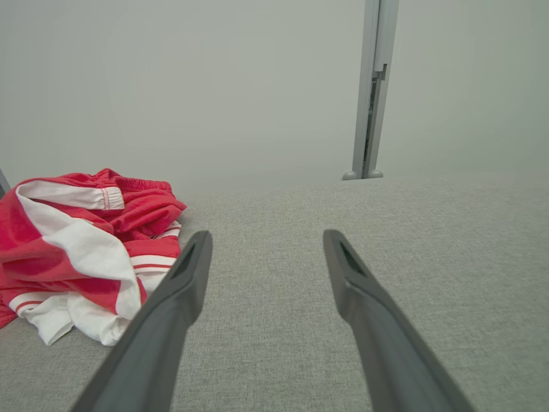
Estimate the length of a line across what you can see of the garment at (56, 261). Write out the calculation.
True size ~ 13.3 cm
Edge pixels: (53, 177), (59, 337)
Apparent size = sqrt((59 - 53)**2 + (337 - 177)**2) = 160 px
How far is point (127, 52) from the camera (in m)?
0.626
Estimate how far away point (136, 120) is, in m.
0.704
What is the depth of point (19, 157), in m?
0.741
